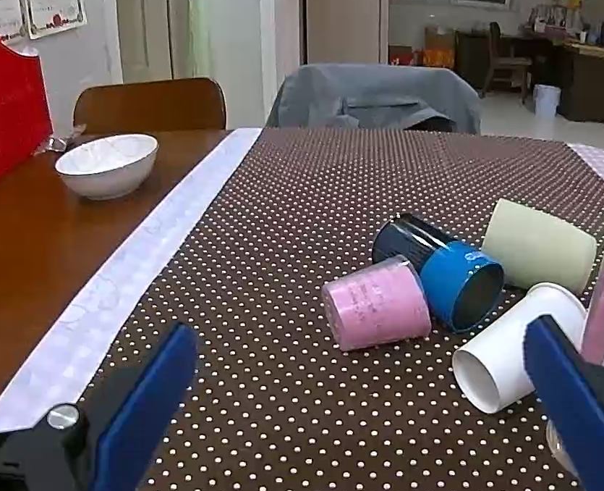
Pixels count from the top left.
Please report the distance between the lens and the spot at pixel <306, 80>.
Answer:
Somewhere near 103.3 cm.
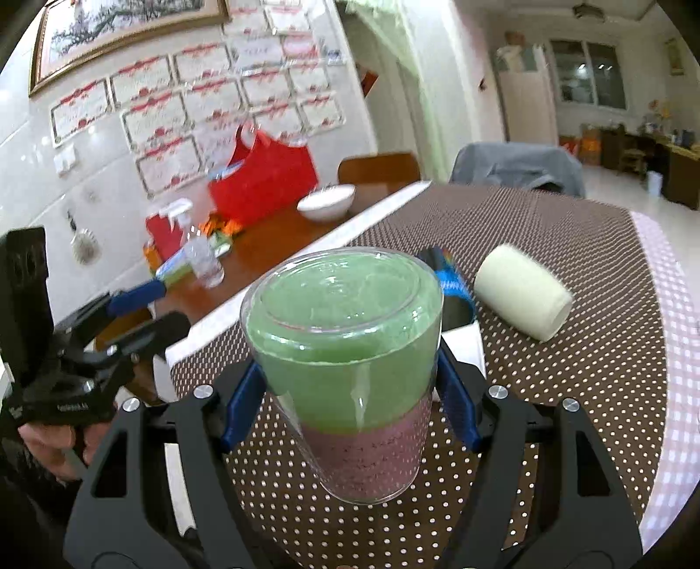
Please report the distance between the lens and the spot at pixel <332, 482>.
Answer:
Somewhere near 10.8 cm.
